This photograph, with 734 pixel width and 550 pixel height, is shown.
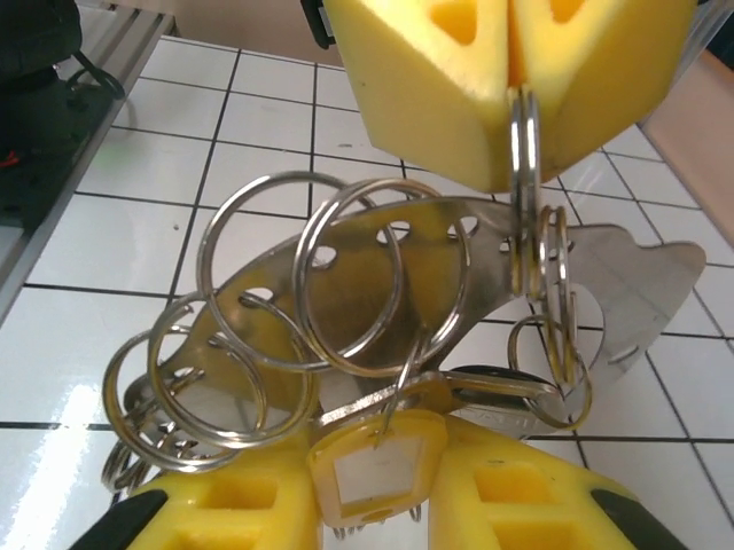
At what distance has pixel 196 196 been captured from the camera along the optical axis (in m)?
0.41

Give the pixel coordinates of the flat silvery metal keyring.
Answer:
(344, 287)

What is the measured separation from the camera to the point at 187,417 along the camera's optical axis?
8.1 centimetres

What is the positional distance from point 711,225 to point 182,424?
0.67 m

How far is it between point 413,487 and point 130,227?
35.5 cm

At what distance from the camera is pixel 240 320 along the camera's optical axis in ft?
0.26

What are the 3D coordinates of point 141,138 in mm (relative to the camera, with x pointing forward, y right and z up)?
(438, -219, 138)

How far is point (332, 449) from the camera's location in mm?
78

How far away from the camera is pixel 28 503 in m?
0.24

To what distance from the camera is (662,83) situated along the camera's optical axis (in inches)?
2.53

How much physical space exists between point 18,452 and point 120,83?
40.0 centimetres

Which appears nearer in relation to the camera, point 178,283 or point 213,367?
point 213,367

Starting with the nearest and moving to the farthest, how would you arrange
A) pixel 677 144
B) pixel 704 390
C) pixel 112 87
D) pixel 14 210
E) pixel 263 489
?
pixel 263 489
pixel 14 210
pixel 704 390
pixel 112 87
pixel 677 144

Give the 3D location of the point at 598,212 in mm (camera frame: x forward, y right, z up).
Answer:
(523, 269, 78)

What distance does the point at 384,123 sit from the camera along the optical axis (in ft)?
0.24

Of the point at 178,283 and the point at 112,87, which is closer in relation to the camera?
the point at 178,283

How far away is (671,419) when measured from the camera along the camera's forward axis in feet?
1.17
